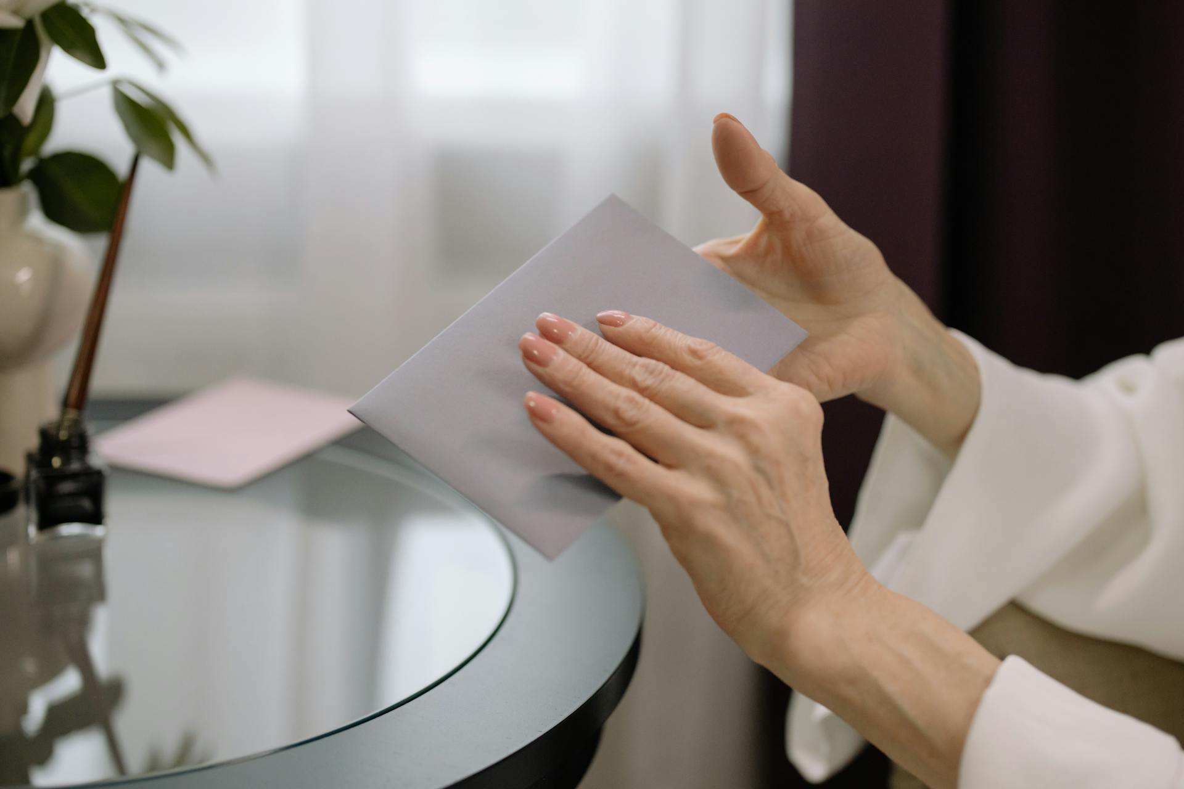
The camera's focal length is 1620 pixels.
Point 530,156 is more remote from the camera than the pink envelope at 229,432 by 20 cm.
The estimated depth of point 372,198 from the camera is 118 cm.
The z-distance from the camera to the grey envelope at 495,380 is 70 cm.
